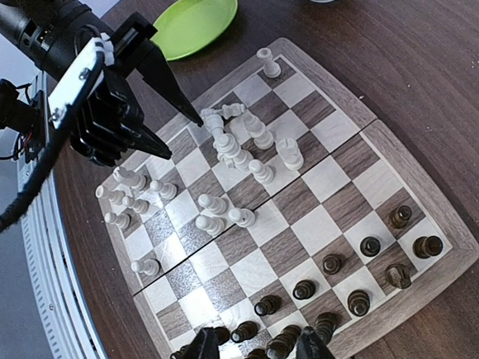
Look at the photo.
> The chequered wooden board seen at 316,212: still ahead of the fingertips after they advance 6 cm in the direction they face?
yes
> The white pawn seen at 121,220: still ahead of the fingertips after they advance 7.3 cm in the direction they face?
yes
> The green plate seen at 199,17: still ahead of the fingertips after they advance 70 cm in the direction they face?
no
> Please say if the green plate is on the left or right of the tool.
left
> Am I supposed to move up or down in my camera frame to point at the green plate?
up
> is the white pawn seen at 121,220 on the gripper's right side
no
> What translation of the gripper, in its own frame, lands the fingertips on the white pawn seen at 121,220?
13.8 cm left; 5.2 cm down; 17.2 cm forward
